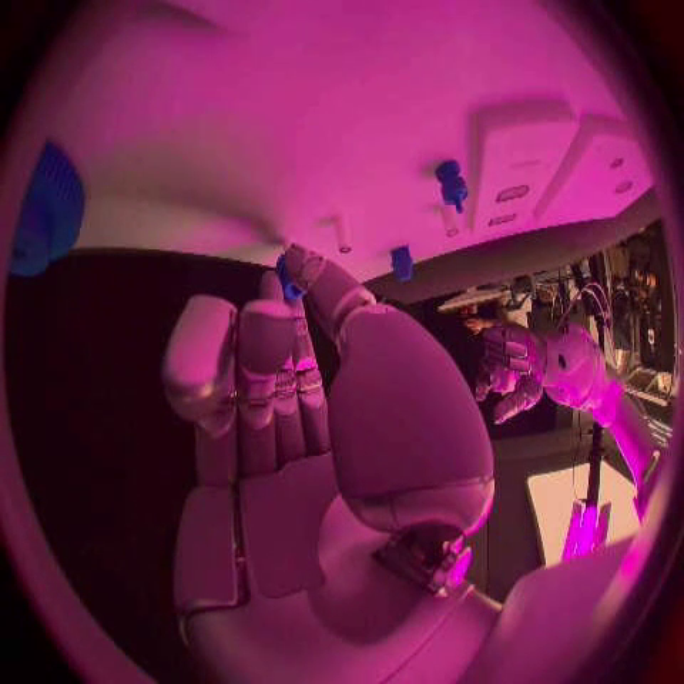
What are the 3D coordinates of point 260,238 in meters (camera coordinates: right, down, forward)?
(-0.051, -0.054, 0.114)

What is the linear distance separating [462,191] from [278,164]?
0.090m

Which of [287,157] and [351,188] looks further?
[351,188]

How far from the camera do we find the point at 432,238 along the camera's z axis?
160 millimetres

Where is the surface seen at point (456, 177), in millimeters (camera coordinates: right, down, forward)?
(62, -68, 73)

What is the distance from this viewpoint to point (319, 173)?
2.95 inches

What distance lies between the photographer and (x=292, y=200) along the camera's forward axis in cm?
8.9

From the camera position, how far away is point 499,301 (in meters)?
1.208

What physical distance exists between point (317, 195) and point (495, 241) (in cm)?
20.9

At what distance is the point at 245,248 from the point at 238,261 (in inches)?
0.65

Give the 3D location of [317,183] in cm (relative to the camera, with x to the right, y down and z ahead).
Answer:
(-1.0, -6.2, 8.1)

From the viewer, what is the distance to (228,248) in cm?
11.3

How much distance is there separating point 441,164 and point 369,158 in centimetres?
4.0

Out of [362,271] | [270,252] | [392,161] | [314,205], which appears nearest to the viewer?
[392,161]

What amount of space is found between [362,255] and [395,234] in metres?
0.042

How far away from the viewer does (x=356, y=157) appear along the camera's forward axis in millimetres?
69

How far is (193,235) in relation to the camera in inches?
3.40

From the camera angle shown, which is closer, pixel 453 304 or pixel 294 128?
pixel 294 128

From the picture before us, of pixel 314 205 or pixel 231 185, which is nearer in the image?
pixel 231 185

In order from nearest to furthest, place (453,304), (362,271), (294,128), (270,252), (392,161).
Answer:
(294,128) → (392,161) → (270,252) → (362,271) → (453,304)

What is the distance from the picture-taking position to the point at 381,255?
0.188 meters

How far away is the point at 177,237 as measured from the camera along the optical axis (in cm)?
8.1

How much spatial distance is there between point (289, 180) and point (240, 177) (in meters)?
0.023
